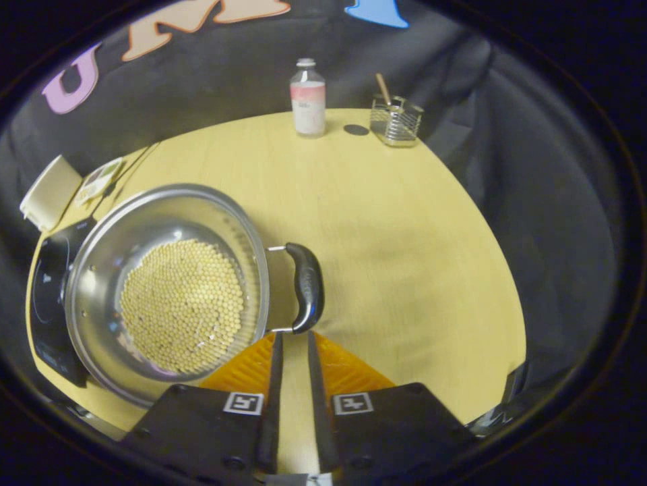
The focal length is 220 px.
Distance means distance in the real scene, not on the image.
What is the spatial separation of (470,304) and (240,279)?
297 mm

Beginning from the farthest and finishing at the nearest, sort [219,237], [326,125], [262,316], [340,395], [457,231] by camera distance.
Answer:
[326,125] > [457,231] > [219,237] > [262,316] > [340,395]

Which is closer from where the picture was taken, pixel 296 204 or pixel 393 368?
pixel 393 368

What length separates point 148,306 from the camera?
0.657 feet

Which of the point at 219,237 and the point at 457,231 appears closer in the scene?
the point at 219,237

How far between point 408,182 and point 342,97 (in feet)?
1.112

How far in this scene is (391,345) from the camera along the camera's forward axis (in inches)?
7.93

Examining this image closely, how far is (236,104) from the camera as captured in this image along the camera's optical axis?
40.3 centimetres

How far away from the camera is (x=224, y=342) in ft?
0.629

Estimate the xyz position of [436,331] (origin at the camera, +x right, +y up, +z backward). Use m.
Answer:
(0.136, -0.114, -0.211)

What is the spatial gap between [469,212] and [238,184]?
0.392m

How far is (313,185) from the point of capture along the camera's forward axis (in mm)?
318

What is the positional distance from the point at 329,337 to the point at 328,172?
10.73 inches

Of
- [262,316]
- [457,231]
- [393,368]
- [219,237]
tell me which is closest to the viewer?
[262,316]

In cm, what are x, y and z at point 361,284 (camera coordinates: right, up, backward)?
(4.4, -5.2, -23.8)

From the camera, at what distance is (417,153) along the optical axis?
0.388 m

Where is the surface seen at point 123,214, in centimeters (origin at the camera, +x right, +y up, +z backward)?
(-24.4, 4.4, -18.0)

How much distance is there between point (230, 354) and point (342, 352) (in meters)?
0.143

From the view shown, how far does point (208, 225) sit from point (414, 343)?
0.929 ft

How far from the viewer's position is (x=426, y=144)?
577 millimetres

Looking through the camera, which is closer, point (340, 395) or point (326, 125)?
point (340, 395)

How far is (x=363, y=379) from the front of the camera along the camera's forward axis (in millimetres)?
84

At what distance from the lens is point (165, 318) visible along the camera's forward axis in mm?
196
